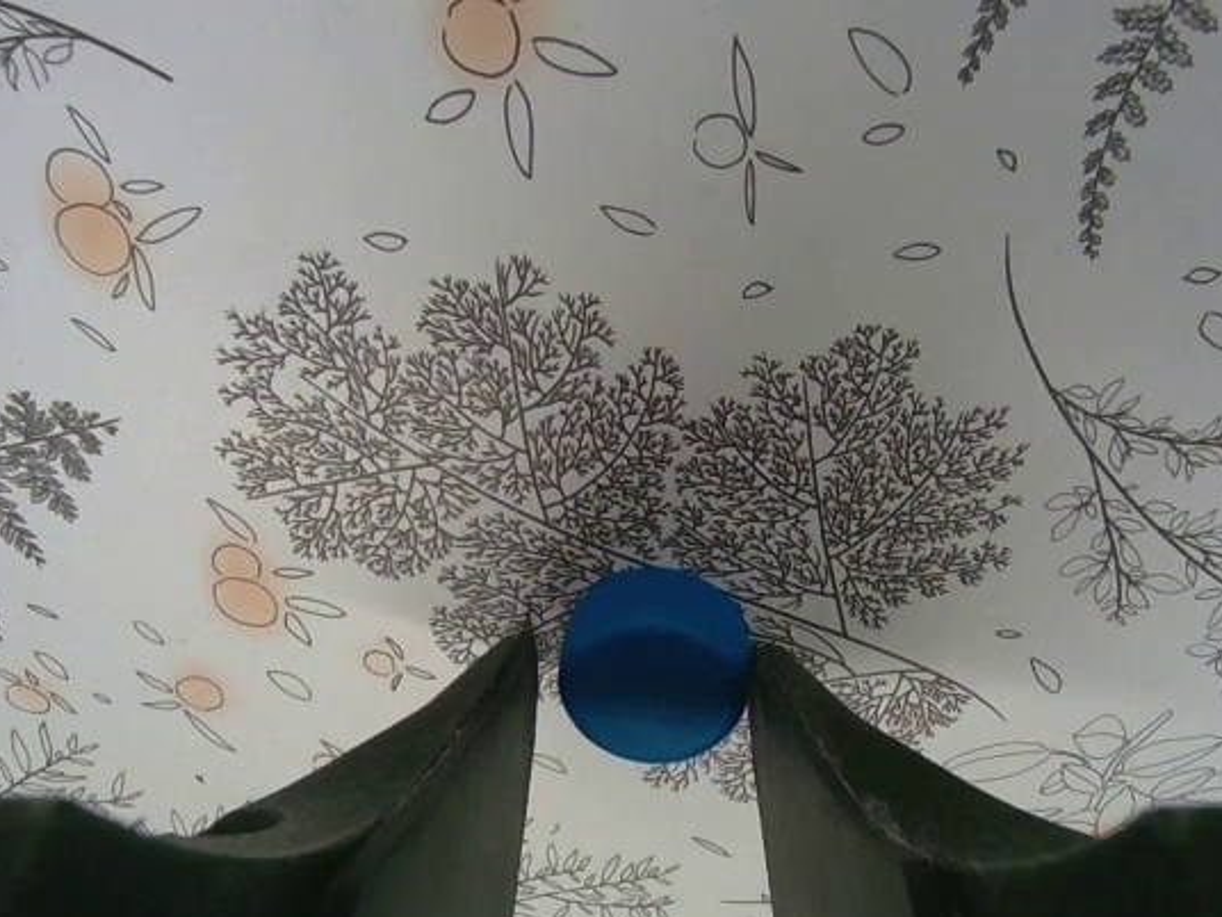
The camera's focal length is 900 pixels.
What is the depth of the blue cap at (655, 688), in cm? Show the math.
Physical span ≈ 3.2 cm
Endpoints: (655, 566), (655, 763)
Span in pixels = 763 - 566 = 197 px
Depth = focal length · physical span / span in pixels = 900 · 3.2 / 197 = 14.6 cm
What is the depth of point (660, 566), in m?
0.144
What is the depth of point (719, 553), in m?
0.142
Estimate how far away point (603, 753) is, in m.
0.164
